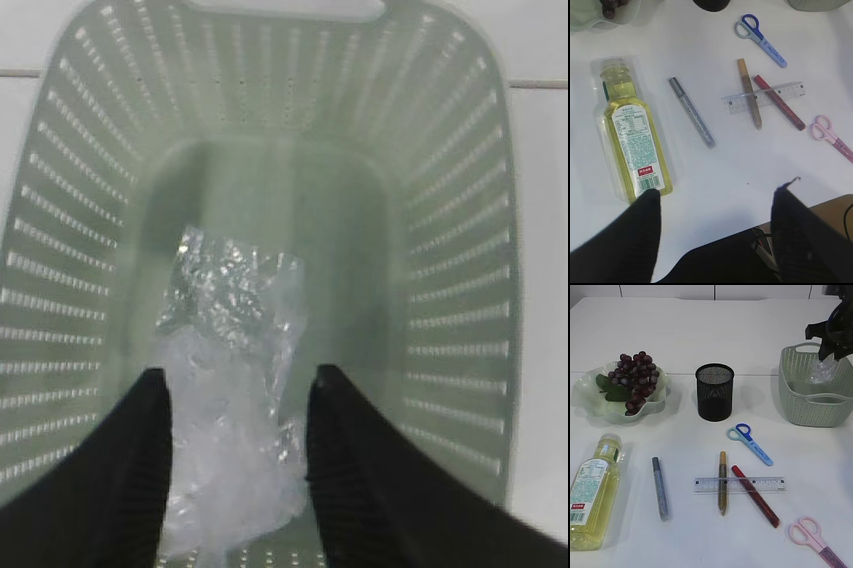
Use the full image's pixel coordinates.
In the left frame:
For the fingertips to be even with the crumpled plastic sheet at column 230, row 392, the arm must advance 0.108 m.
For the fingers to line up with the crumpled plastic sheet at column 230, row 392, the hand should shift 0.001 m left.
In this camera frame, the fingers aim at the crumpled plastic sheet at column 230, row 392 once they move down.
